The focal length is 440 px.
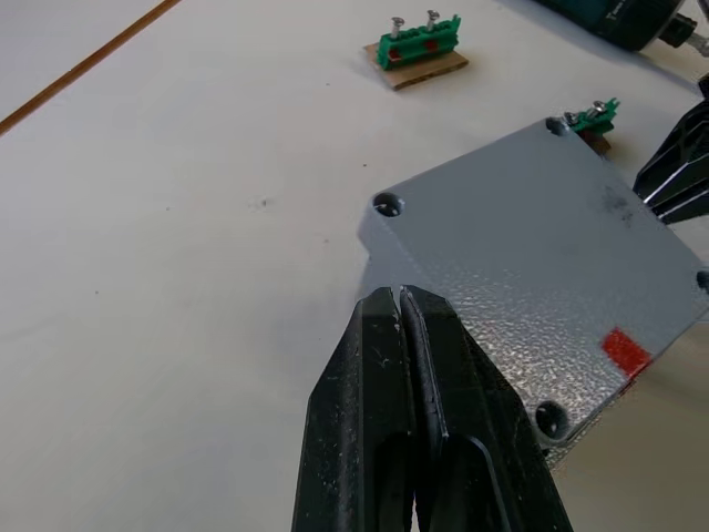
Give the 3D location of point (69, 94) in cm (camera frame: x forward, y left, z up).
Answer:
(18.0, 11.9, 7.1)

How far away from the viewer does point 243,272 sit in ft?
0.507

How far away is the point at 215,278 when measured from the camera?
152 mm

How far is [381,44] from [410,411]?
0.637ft

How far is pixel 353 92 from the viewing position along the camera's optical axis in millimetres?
209

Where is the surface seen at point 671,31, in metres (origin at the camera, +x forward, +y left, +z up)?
(0.250, -0.184, 0.135)

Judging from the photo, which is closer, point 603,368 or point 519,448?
point 519,448

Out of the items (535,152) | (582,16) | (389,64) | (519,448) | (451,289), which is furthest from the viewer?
(582,16)

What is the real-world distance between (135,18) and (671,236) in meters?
0.240

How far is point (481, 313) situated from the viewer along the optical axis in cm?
10.0

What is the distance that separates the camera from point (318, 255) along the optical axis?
0.535 feet

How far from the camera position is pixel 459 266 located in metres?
0.106

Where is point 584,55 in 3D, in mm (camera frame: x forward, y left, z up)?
(254, -136, 124)

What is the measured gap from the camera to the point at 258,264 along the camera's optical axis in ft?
0.515

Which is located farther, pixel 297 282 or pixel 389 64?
pixel 389 64

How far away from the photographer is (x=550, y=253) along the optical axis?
11.0 centimetres

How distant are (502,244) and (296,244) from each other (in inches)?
3.14

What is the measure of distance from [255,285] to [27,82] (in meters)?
0.133

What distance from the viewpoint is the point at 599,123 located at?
0.678 feet

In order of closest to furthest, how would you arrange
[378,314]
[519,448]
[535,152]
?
[519,448] < [378,314] < [535,152]

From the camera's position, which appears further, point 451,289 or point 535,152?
point 535,152

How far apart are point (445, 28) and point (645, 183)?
12.6 centimetres

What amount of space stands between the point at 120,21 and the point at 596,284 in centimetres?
23.1
